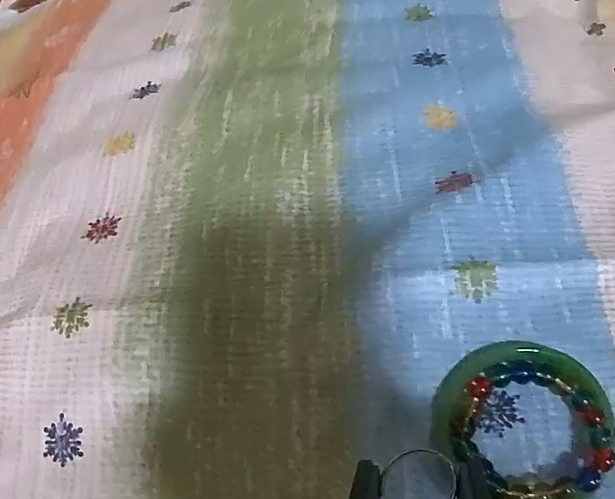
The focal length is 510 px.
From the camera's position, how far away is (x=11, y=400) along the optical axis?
206 mm

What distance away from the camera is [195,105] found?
0.304 meters

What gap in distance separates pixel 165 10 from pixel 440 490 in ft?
1.369

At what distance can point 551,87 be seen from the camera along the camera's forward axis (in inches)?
11.11

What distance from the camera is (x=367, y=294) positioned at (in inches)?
8.37

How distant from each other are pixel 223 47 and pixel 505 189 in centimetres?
22.4

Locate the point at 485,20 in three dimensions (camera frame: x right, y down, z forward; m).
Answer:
(0.119, -0.176, 0.330)

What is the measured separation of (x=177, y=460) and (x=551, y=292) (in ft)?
0.566

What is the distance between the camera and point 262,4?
37.2 centimetres

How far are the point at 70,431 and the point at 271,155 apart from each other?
168 millimetres

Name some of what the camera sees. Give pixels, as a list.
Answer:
- thin clear ring [419,486]
- green bangle [521,428]
- multicoloured bead bracelet [585,409]

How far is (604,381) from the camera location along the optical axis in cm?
17.4

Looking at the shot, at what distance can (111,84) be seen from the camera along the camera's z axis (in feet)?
1.109

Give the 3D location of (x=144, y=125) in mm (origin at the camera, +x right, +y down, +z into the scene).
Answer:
(-104, -81, 302)

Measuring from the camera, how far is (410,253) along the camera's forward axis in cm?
21.8

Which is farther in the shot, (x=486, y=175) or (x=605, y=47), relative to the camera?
(x=605, y=47)

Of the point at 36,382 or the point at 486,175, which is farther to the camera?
the point at 486,175

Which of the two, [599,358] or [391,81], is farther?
[391,81]
